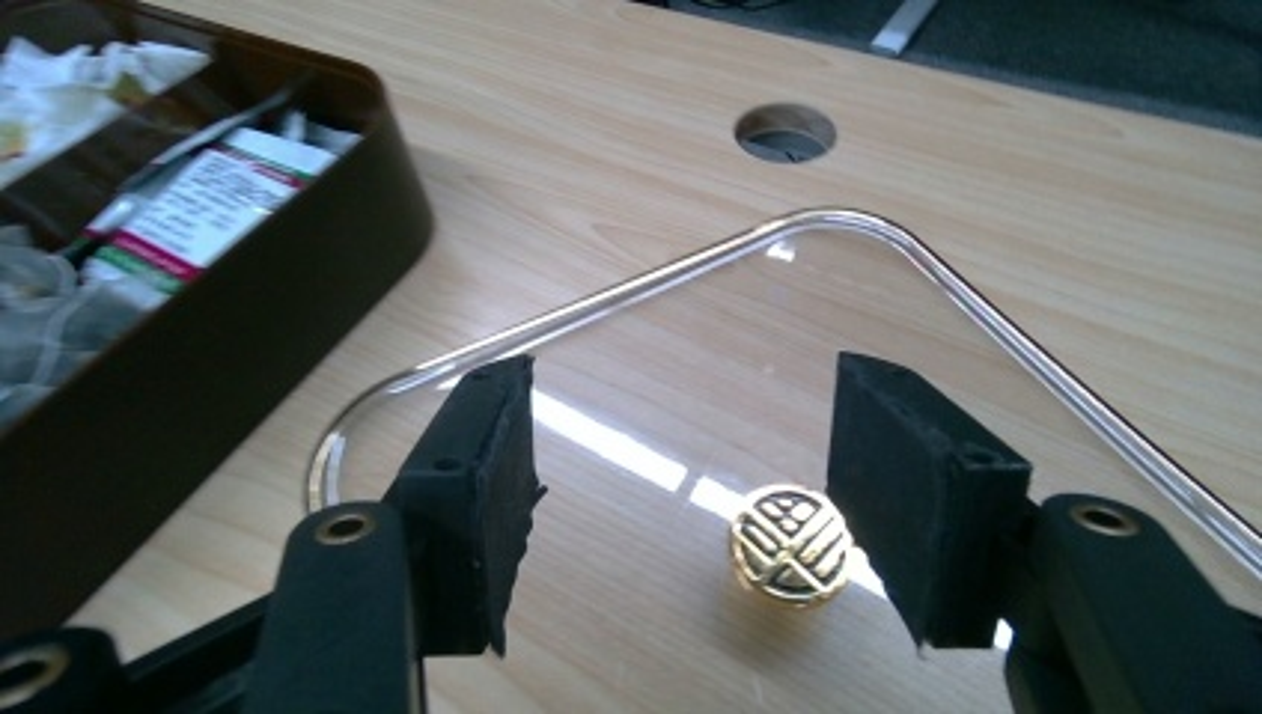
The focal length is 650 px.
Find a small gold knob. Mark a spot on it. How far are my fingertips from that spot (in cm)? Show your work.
Where the fingertips would meet: at (681, 394), depth ≈ 11.2 cm
Small gold knob: at (787, 542), depth ≈ 18.1 cm
Ahead = object depth - fingertip depth = 18.1 - 11.2 = 6.9 cm
Right of the fingertips ≈ 3.5 cm
Down from the fingertips ≈ 4.6 cm
Total distance = sqrt(ahead^2 + right^2 + down^2) = sqrt(6.9^2 + 3.5^2 + 4.6^2) = 9.0 cm
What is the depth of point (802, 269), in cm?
26.6
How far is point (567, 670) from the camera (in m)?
0.183
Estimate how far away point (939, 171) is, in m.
0.295
